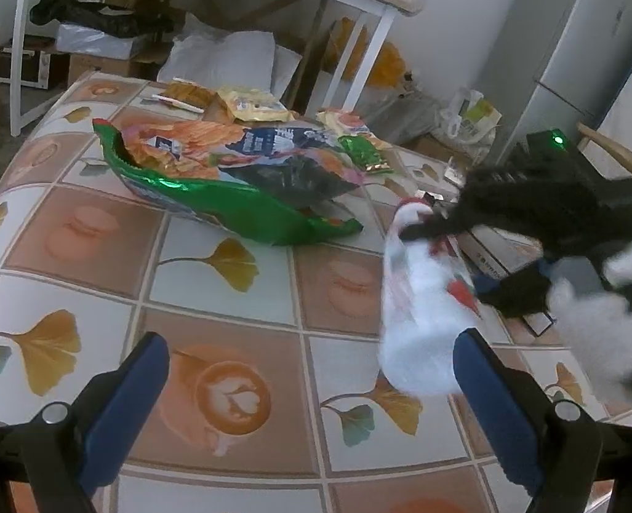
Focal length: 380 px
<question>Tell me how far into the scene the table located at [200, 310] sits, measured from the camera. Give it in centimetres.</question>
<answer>22.0</answer>
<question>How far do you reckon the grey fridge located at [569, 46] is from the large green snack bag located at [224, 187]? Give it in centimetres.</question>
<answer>198.6</answer>
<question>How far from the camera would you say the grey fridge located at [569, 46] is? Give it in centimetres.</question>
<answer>133.8</answer>
